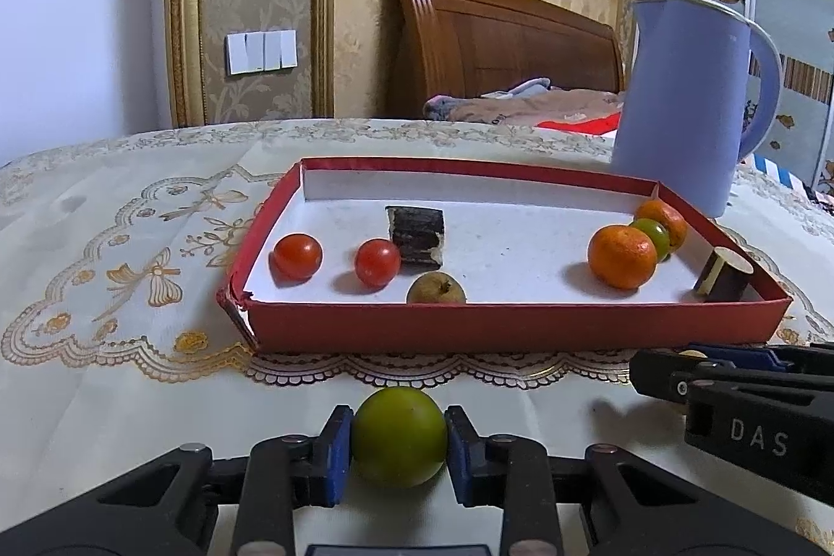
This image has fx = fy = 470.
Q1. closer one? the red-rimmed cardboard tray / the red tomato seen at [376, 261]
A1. The red tomato

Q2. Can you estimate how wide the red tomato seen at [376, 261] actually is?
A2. 0.027 meters

